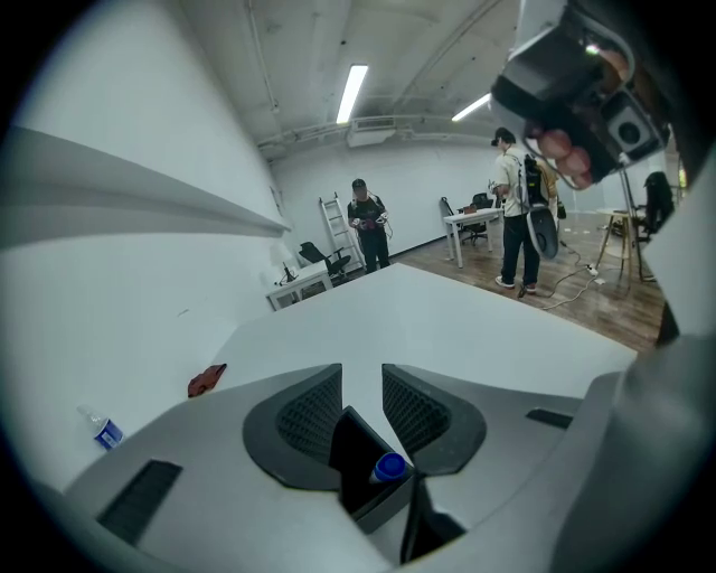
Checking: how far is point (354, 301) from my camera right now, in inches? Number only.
26.0
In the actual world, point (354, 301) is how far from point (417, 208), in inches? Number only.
183.6
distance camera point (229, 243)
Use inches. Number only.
39.7
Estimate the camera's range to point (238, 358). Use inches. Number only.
19.7
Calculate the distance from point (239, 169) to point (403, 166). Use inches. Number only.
168.4
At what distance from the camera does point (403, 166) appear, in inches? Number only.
158.8
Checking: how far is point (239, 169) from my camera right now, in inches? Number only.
45.9
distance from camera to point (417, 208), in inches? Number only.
174.1
